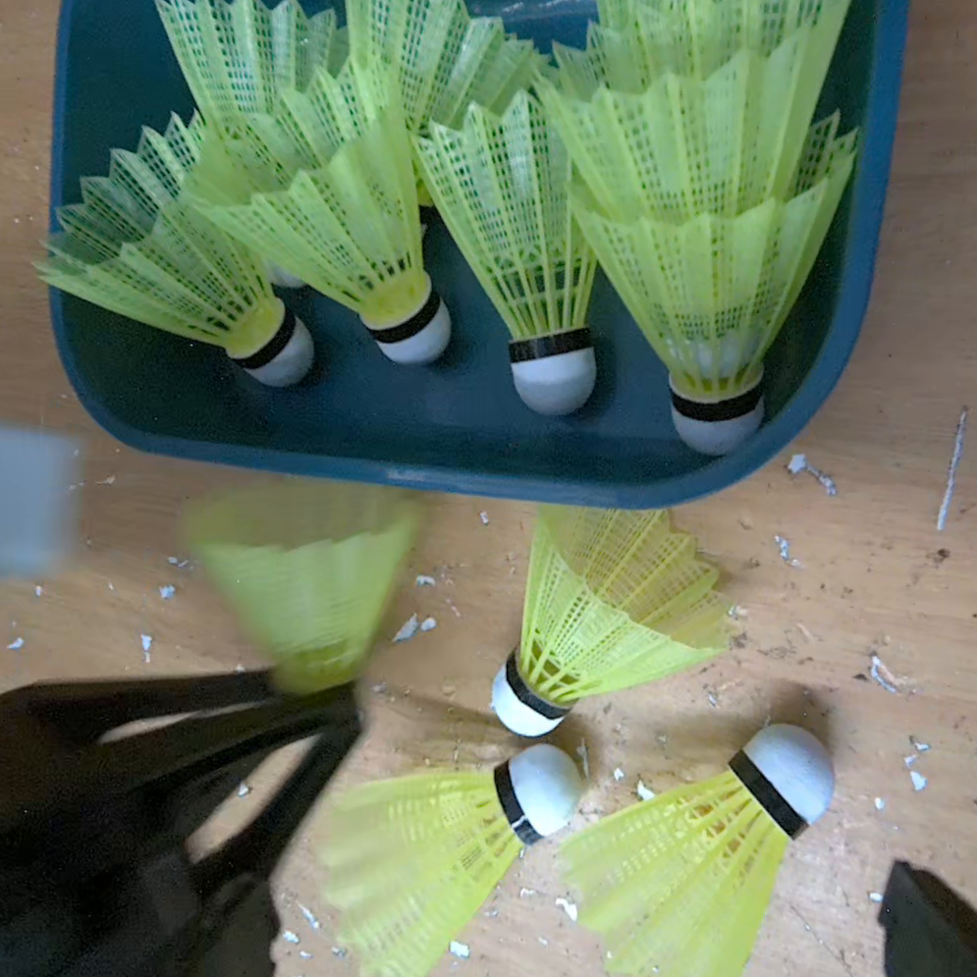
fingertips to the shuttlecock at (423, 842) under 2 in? no
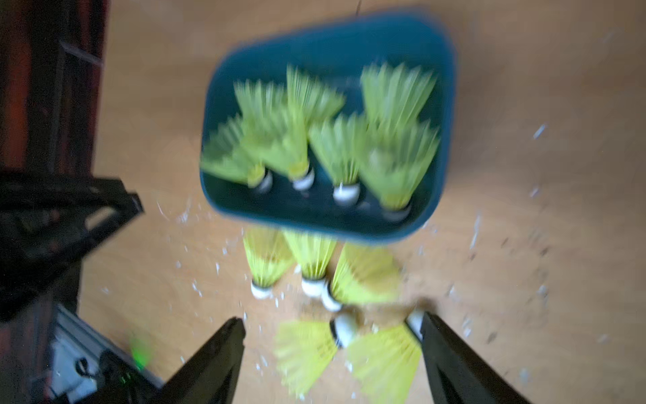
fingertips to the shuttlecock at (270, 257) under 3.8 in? no
